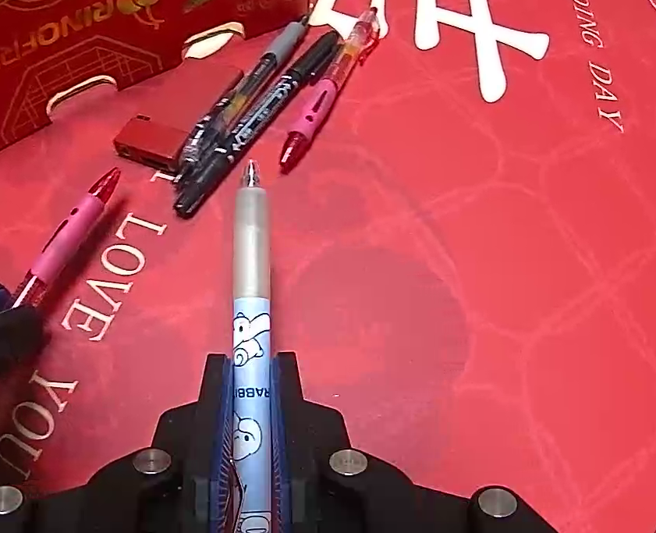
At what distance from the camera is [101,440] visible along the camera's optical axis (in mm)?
142

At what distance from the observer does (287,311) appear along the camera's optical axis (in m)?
0.172

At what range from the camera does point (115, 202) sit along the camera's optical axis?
190mm

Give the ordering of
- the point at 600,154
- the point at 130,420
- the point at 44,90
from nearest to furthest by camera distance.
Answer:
the point at 130,420 → the point at 44,90 → the point at 600,154

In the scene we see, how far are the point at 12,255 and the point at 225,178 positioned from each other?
9.9cm

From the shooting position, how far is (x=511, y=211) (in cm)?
20.3

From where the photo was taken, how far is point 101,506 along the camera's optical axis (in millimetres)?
63

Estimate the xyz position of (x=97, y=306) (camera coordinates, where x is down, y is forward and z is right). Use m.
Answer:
(0.016, 0.166, -0.086)

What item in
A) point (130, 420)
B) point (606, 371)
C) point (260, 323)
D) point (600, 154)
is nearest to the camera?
point (260, 323)

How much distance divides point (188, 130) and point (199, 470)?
15.9 centimetres

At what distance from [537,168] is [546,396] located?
0.110 m

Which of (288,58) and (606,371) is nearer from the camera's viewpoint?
(606,371)

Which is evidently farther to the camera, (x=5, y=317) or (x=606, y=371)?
(x=606, y=371)

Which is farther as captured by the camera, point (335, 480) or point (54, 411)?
point (54, 411)

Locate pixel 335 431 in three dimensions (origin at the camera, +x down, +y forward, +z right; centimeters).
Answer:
(3.3, 9.4, 0.2)

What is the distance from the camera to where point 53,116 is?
21.2cm

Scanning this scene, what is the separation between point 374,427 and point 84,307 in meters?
0.115

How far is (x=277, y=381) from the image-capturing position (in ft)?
0.358

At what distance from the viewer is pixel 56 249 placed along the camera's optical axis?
0.155m

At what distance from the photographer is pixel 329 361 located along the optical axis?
164 millimetres

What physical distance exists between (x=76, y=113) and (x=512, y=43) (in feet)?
0.873

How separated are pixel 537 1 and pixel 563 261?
0.787 feet

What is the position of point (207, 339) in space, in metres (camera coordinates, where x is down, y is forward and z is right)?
(0.026, 0.164, -0.042)
